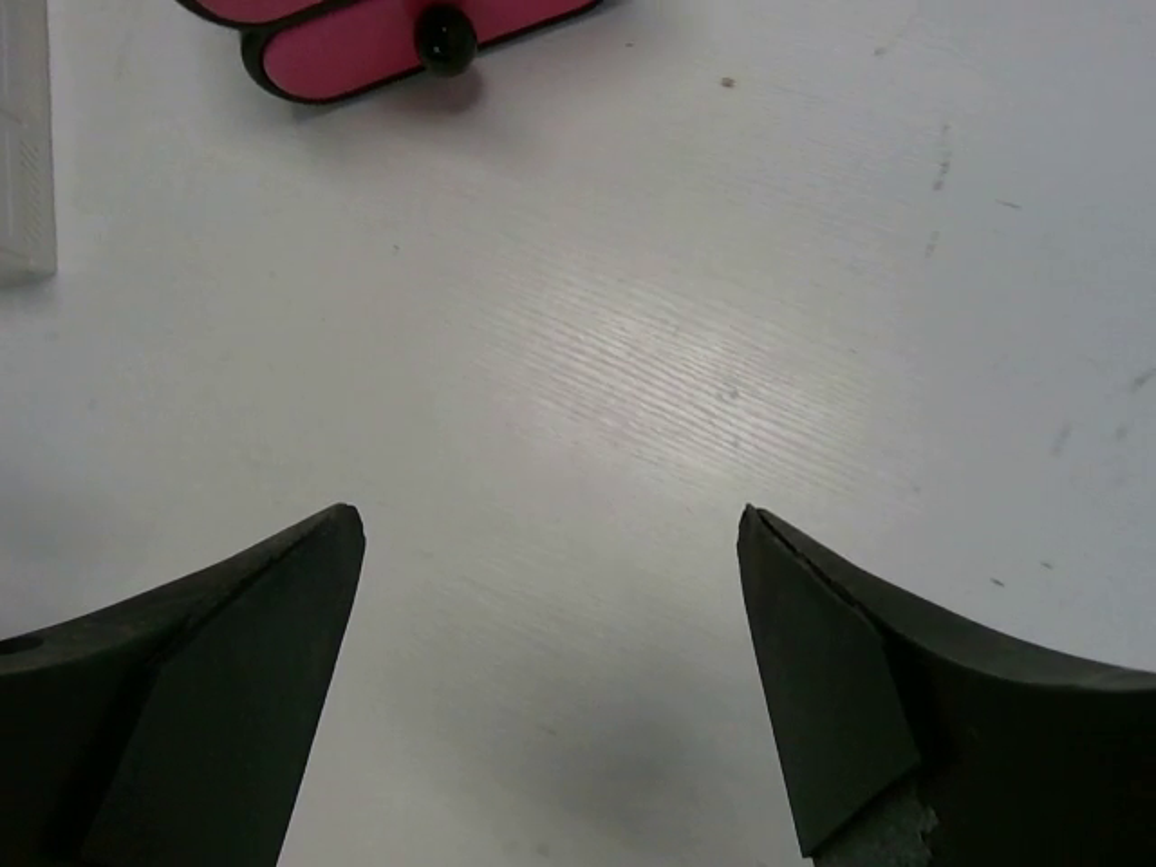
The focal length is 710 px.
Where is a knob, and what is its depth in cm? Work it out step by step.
Position in the image: (443, 31)
Edges: (416, 40), (475, 40)
Span in pixels = 475 - 416 = 59 px
Actual span ≈ 2.8 cm
Depth = focal length * actual span / span in pixels = 710 * 2.8 / 59 = 33.7 cm
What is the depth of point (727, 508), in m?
0.328
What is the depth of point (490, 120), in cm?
36.7
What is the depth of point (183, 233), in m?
0.387
